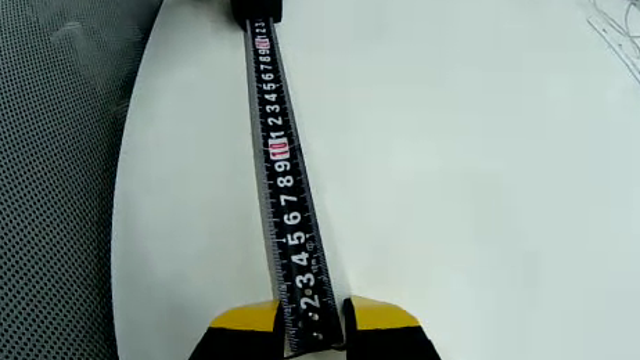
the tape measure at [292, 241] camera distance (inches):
5.2
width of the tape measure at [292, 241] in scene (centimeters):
2.6
